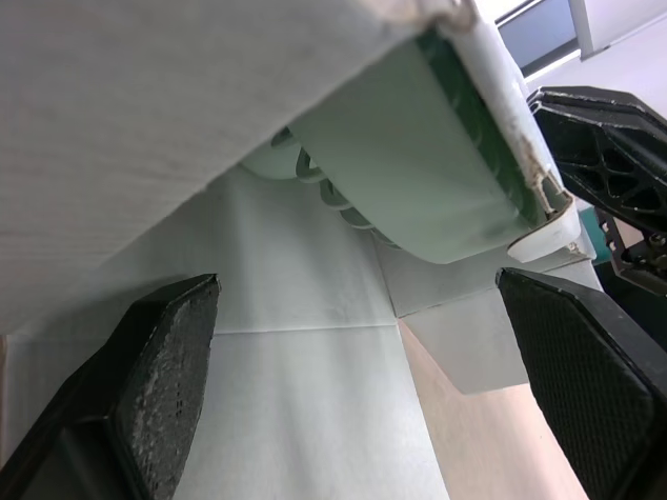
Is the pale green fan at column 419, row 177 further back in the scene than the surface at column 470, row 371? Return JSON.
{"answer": false}
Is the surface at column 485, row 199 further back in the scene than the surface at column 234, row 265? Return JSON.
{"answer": false}
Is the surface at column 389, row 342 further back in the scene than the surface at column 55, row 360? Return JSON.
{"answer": true}
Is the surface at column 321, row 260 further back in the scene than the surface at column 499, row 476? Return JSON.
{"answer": false}
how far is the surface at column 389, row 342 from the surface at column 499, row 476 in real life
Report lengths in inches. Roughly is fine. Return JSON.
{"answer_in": 5}
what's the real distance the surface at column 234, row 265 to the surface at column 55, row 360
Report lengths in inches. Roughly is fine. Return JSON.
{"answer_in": 2}
